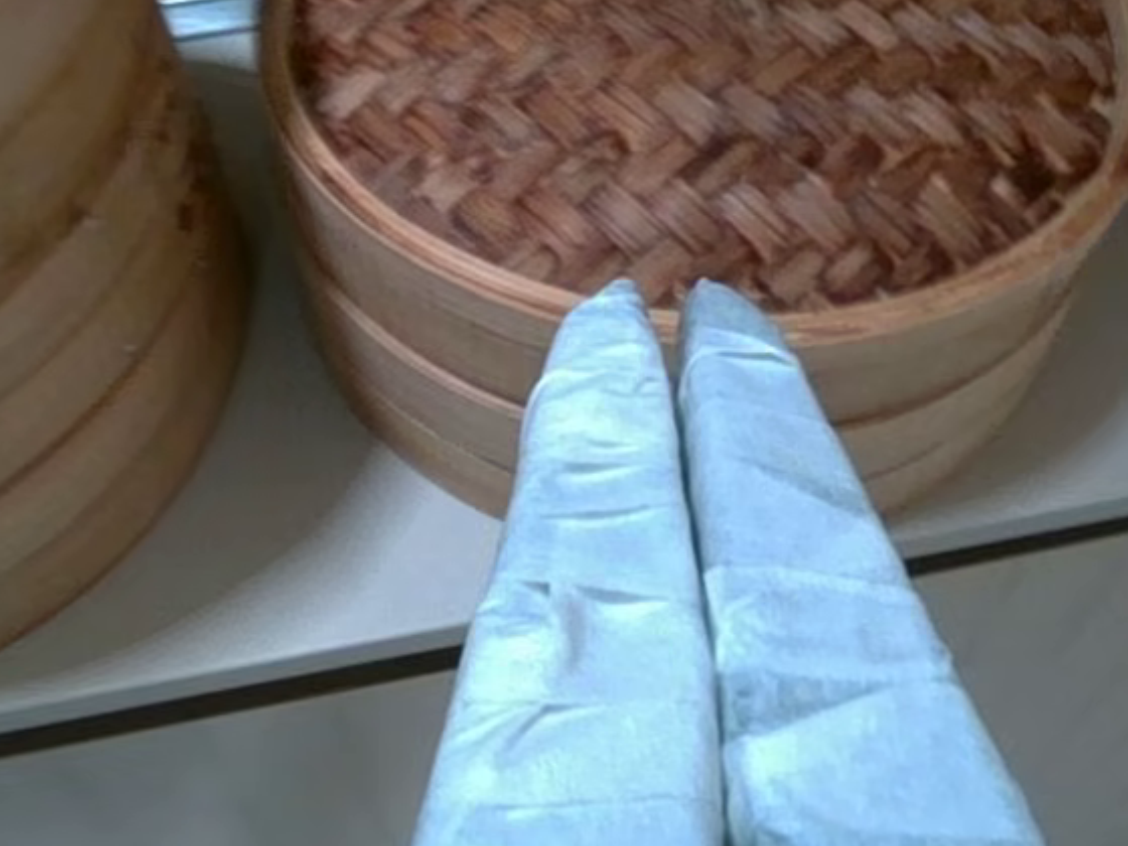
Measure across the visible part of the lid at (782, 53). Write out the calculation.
True span ≈ 24.3 cm
Opposite edges: (297, 13), (1114, 81)
Span in the image = √((1114 - 297)² + (81 - 13)²) = 820 px
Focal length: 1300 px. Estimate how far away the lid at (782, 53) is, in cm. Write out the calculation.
Distance = focal length · true span / span in the image = 1300 · 24.3 / 820 = 38.5 cm
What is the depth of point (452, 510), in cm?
41.0
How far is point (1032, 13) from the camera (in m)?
0.391
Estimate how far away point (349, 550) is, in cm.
40.3
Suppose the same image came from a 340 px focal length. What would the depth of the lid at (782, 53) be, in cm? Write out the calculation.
Distance = focal length · true span / span in the image = 340 · 24.3 / 820 = 10.1 cm
